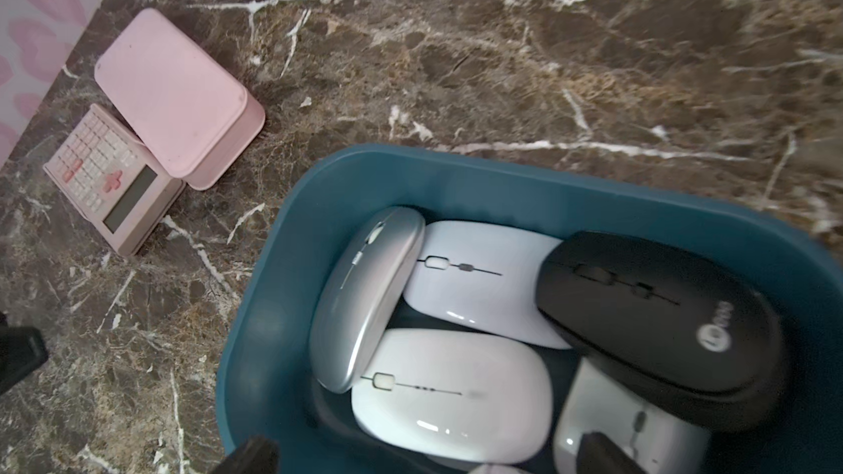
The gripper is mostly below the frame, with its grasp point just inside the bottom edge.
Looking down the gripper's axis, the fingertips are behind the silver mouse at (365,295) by 4 in.
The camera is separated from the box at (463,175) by 7 in.
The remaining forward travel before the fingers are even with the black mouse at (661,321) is 2 in.
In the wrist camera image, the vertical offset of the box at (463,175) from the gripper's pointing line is 2 in up.
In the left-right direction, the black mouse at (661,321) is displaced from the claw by 4 in right.
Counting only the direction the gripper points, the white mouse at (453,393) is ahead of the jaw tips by 2 in.
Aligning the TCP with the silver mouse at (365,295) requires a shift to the left.
